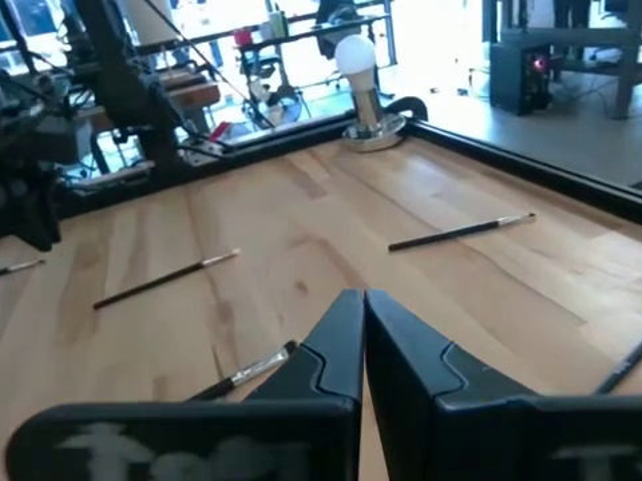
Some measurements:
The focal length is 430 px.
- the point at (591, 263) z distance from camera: 32.7 centimeters
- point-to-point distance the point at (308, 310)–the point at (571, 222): 24.6 centimeters
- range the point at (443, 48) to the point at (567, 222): 463.0 centimeters
